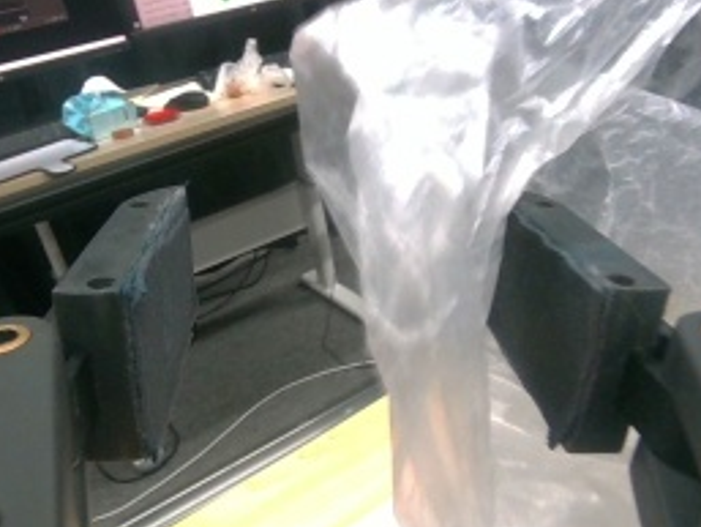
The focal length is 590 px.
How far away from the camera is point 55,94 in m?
1.417

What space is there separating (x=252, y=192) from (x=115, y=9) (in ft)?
1.993

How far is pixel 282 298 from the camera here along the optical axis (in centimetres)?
194.3

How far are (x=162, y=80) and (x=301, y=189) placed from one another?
49.4cm

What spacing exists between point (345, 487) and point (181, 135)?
81.5 cm

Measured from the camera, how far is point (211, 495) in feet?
1.447

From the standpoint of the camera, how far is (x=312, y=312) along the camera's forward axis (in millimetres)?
1857

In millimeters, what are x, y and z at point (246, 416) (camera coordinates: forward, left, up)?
(1493, 267, -392)

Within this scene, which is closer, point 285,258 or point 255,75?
point 255,75

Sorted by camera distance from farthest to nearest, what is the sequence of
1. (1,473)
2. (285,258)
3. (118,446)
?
1. (285,258)
2. (118,446)
3. (1,473)

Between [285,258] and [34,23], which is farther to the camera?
[285,258]

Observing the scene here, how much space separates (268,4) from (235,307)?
93.5 centimetres

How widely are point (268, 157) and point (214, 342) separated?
585 millimetres

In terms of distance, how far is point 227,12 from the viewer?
1.432 m

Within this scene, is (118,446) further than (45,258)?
No

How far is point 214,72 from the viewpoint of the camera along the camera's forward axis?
4.723 ft

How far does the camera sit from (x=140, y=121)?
3.847 feet

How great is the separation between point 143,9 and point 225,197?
544 millimetres

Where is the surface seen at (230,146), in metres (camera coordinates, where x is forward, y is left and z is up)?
(1.006, 0.208, 0.202)

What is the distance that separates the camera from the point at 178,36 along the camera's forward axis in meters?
1.538

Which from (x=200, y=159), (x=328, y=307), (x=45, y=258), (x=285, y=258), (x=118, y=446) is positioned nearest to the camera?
(x=118, y=446)

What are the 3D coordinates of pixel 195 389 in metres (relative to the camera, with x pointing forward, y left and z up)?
(1.601, 0.432, -0.347)

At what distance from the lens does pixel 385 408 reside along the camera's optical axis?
492 millimetres
